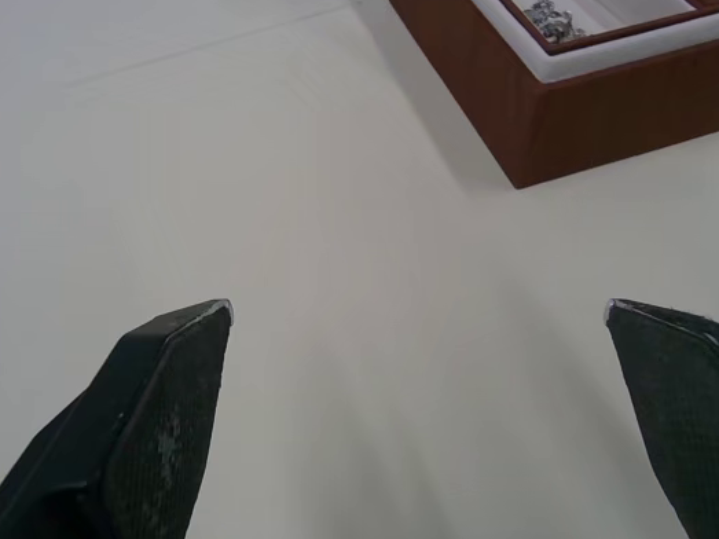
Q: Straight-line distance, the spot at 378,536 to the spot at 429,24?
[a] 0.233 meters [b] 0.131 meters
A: [a] 0.233 meters
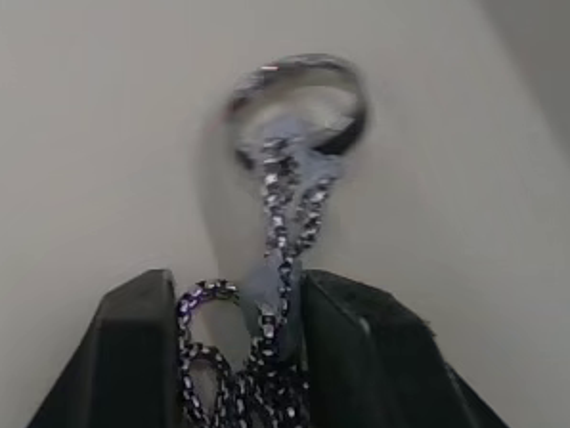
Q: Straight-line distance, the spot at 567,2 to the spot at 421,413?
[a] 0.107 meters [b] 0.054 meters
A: [a] 0.107 meters
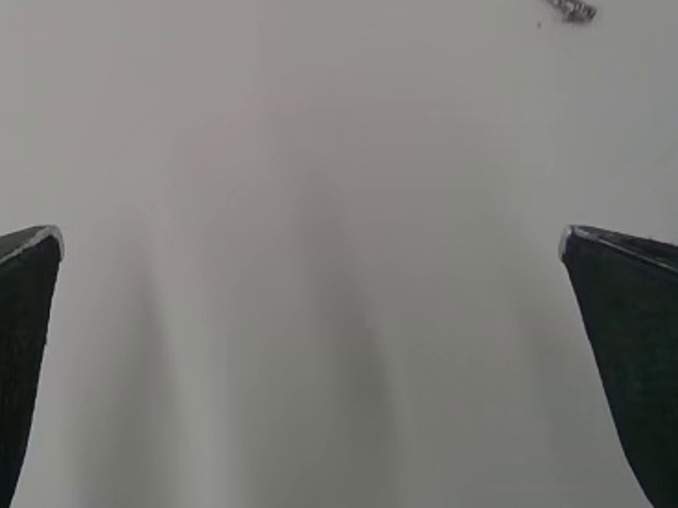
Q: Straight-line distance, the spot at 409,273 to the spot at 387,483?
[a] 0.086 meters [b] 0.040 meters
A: [b] 0.040 meters
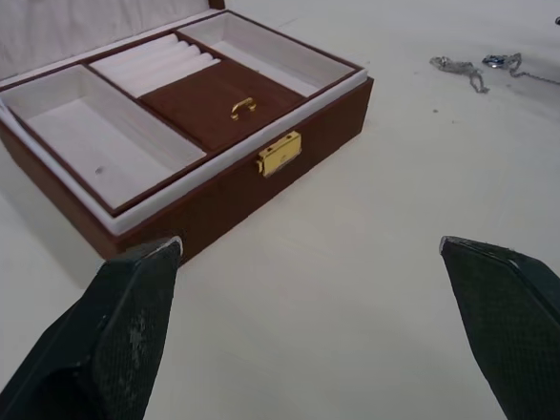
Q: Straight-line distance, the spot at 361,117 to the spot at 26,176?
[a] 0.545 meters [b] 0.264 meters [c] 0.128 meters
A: [b] 0.264 meters
